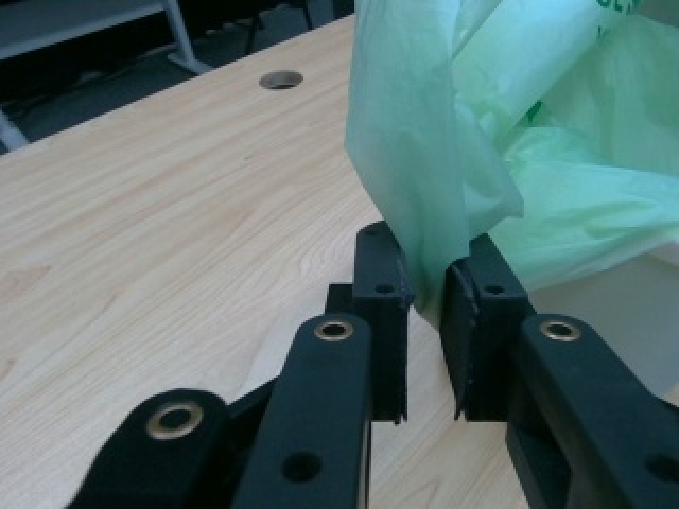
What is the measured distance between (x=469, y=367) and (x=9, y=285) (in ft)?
1.160

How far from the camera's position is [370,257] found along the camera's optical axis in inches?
3.63

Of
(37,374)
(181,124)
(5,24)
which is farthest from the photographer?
(5,24)

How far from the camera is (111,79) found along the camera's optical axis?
80.39 inches

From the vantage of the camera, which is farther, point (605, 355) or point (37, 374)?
point (37, 374)

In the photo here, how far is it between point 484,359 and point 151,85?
217.8 cm

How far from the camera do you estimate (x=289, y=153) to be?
422 millimetres

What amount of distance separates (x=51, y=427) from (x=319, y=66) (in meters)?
0.449

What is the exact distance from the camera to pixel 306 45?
1.955ft

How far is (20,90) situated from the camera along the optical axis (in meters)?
1.882

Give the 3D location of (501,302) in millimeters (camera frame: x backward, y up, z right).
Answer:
(-76, -8, 28)

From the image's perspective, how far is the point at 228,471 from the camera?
60 mm

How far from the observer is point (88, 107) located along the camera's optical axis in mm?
1881

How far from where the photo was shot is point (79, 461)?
24.2 cm

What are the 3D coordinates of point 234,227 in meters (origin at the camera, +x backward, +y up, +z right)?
(-0.356, 0.020, -0.078)

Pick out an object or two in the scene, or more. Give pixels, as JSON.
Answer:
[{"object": "bag", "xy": [593, 138]}]

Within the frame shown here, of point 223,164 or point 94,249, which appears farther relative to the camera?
point 223,164

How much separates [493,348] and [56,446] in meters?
0.255
